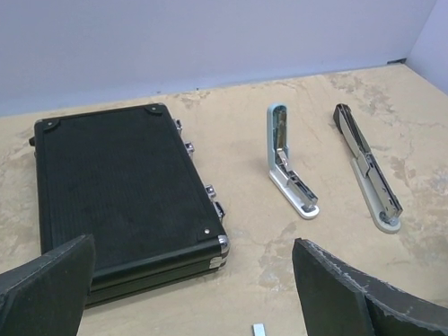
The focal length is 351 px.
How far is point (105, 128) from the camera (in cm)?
52.3
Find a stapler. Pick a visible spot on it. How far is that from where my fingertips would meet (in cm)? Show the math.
Where the fingertips would meet: pixel (193, 244), depth ≈ 14.8 cm
Stapler: pixel (290, 168), depth ≈ 53.4 cm
Forward = object depth - fingertip depth = 53.4 - 14.8 = 38.6 cm
Right of the fingertips ≈ 12.6 cm
Down from the fingertips ≈ -5.3 cm
Straight-line distance = √(forward² + right² + down²) = √(38.6² + 12.6² + (-5.3)²) = 40.9 cm
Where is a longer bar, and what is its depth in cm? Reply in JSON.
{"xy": [369, 168], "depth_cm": 56.0}
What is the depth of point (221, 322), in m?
0.40
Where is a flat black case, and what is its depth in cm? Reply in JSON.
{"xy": [122, 184], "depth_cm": 44.9}
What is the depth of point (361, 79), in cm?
81.1
